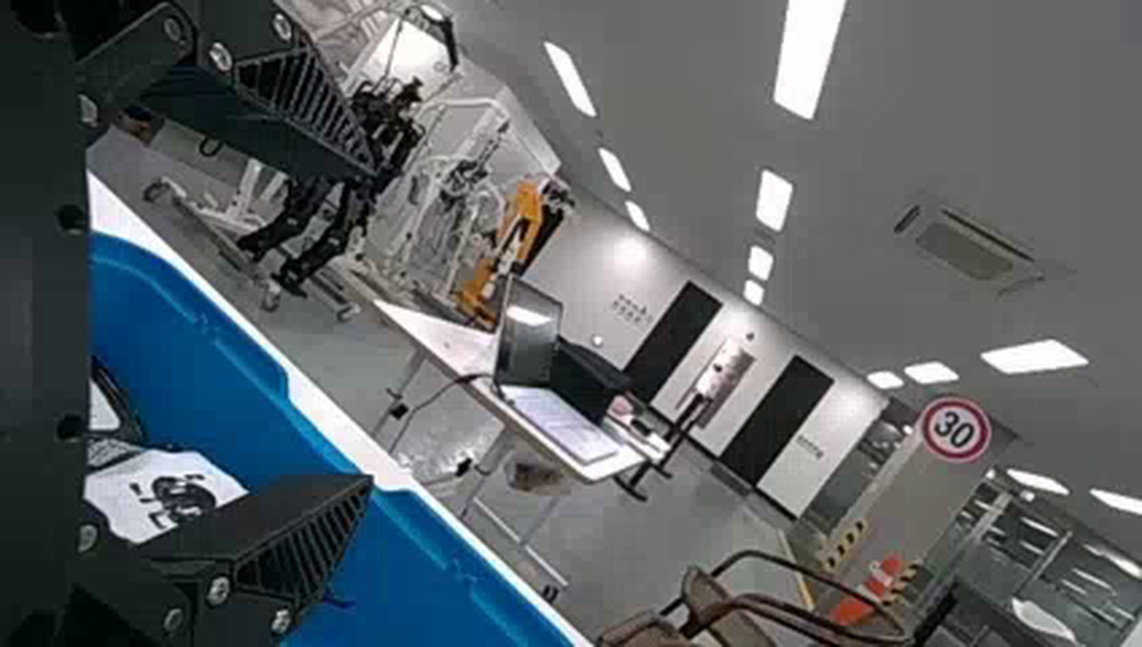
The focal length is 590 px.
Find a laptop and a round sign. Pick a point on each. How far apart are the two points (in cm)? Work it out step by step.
Laptop: at (556, 421), depth ≈ 123.7 cm
Round sign: at (957, 432), depth ≈ 419.5 cm
Difference in the image plane ≈ 283.9 cm
Depth difference = 419.5 − 123.7 = 295.8 cm
Straight-line distance = √(difference in the image plane² + depth difference²) = √(283.9² + 295.8²) = 410.0 cm
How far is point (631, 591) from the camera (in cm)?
272.9
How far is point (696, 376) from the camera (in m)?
8.358
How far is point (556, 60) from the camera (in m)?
5.473
